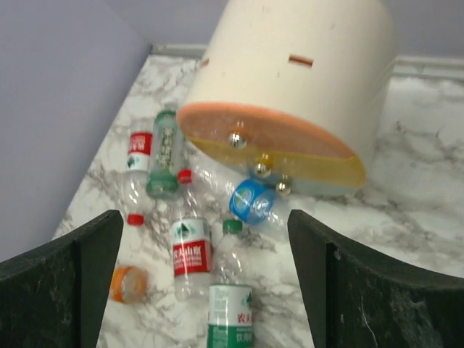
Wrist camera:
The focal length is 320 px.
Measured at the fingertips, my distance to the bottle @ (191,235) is 36.6 centimetres.
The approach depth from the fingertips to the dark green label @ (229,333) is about 2.3 centimetres.
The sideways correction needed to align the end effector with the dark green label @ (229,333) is 2.3 centimetres right.
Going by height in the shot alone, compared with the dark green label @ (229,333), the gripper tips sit higher.
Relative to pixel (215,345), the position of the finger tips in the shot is higher.
